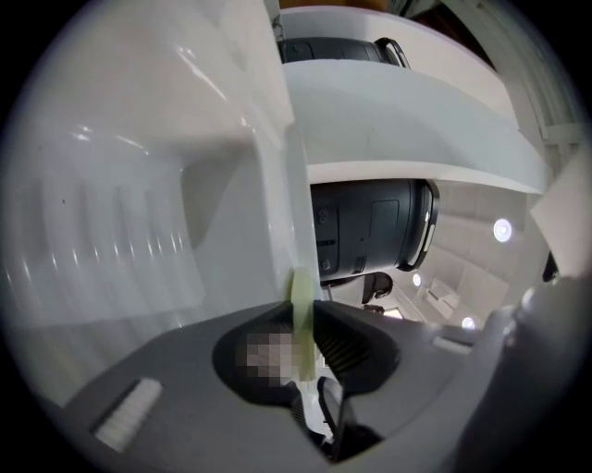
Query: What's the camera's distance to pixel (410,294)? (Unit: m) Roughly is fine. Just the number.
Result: 4.65
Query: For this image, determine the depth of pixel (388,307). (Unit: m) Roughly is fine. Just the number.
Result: 5.20
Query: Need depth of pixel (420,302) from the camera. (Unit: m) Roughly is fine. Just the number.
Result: 4.10
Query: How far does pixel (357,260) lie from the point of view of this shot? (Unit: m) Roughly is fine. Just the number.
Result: 0.59
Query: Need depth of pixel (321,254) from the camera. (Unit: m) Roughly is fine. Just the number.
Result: 0.58
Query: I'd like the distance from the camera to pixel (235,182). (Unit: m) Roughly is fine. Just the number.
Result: 0.08
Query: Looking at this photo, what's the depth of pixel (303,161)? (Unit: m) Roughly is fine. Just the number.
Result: 0.16
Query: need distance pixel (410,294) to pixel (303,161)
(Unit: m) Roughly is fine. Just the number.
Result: 6.97
